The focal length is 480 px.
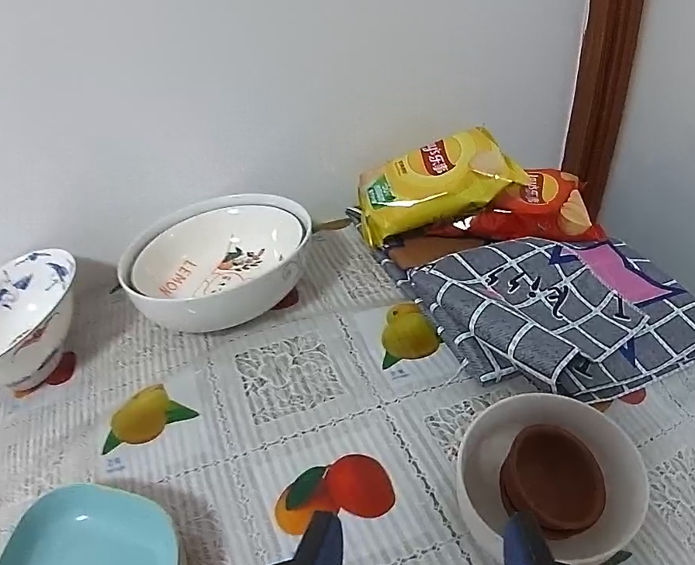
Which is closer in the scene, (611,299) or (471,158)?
(611,299)

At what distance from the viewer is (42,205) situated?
0.46 m

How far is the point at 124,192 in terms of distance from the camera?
0.50 metres

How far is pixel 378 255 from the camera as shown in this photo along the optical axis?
533mm

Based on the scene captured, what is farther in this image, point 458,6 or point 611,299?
point 458,6

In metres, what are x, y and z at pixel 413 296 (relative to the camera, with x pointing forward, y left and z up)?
(0.461, -0.063, -0.013)

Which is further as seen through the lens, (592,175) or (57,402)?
(592,175)

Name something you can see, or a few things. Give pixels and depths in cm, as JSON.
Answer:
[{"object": "white ceramic bowl", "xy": [214, 272], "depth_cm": 51.4}, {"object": "blue plates", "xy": [82, 563], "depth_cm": 25.1}]

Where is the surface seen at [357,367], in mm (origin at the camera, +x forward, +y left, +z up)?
(402, -9, -72)

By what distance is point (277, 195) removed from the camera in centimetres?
57.8

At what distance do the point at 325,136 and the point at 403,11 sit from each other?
0.592 feet

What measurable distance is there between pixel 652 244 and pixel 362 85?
1.505 feet

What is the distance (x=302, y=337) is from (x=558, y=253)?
0.865 ft

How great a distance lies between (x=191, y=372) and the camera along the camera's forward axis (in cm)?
40.3

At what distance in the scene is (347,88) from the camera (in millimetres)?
537

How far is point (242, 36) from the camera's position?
0.46m

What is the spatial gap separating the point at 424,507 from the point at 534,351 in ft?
0.45

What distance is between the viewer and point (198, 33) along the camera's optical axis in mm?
444
